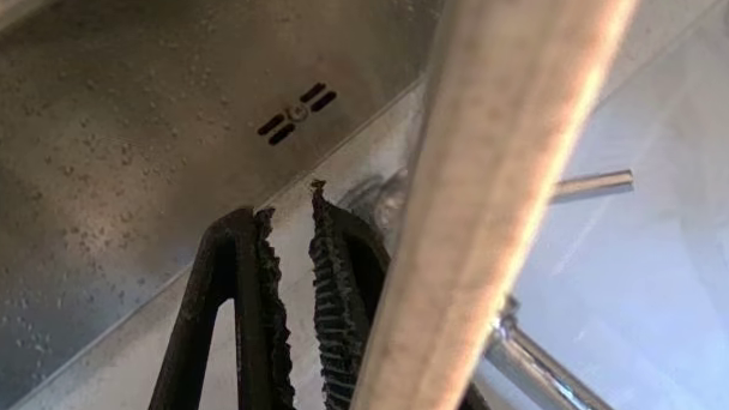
Based on this photo, what's the distance between the point at (196, 41) and the point at (637, 190), in centimeters? Leave out the unit. 30.5
Measure the point at (12, 332) to the point at (58, 318), straight line. (in centimeters) Leave out the unit. 2.4
I want to know how far the point at (637, 190) is from the camera. (in centimeters) Leave out the unit. 54.9
Check if the point at (12, 332) is closer to camera than the point at (240, 40). True or false? True.
Tell which is farther away: the point at (578, 336) or the point at (58, 318). point at (578, 336)
